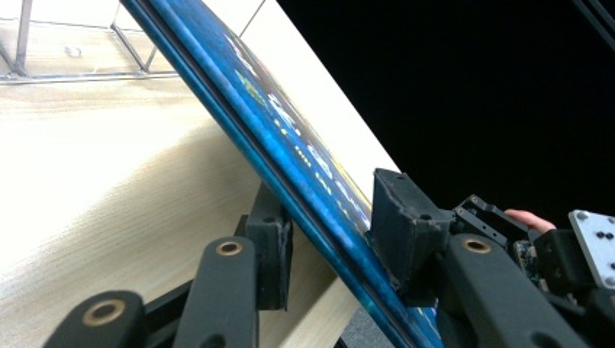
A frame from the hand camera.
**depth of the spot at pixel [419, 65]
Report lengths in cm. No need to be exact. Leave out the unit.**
91

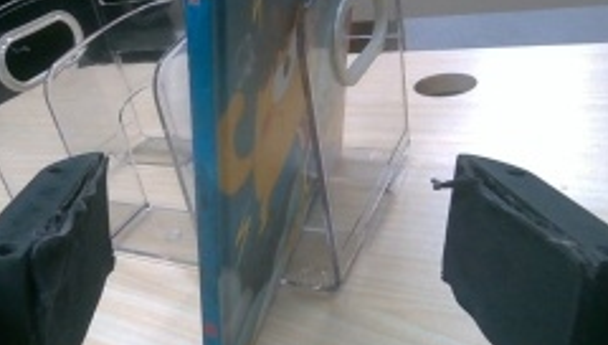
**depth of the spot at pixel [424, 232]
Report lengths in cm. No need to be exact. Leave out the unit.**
32

